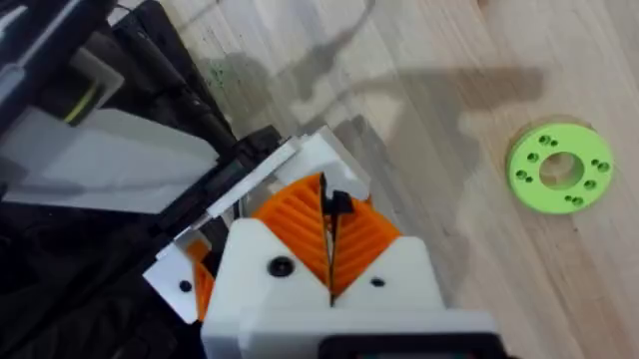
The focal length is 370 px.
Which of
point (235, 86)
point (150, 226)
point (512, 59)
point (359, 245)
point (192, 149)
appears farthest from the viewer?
point (235, 86)

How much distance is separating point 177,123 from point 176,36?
214 mm

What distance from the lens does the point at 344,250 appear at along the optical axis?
158 millimetres

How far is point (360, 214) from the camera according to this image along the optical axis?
17.2 centimetres

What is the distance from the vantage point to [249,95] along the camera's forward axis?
409 millimetres

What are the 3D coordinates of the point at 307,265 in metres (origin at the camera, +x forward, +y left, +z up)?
(0.148, 0.007, -0.037)

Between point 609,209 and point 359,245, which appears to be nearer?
point 359,245

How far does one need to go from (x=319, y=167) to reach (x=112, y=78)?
121 millimetres

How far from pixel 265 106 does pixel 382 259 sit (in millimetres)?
300

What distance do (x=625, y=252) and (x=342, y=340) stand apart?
39.9 centimetres

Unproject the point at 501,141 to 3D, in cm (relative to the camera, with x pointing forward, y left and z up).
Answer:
(36.5, -17.8, 3.3)

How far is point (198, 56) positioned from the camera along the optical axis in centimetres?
41.1

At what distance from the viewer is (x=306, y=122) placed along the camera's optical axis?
1.322 feet

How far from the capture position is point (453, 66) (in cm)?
35.8

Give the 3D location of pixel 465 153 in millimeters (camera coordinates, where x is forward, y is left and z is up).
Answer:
(375, -145, 22)

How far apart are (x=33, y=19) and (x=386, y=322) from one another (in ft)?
0.455

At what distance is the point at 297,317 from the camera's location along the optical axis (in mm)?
108

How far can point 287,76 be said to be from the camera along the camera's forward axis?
395 mm

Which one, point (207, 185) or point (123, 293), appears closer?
point (207, 185)

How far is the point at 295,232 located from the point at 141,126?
0.099 m

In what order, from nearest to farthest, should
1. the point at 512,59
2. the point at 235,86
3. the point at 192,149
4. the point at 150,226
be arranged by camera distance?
1. the point at 192,149
2. the point at 150,226
3. the point at 512,59
4. the point at 235,86

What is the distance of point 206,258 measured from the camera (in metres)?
0.276
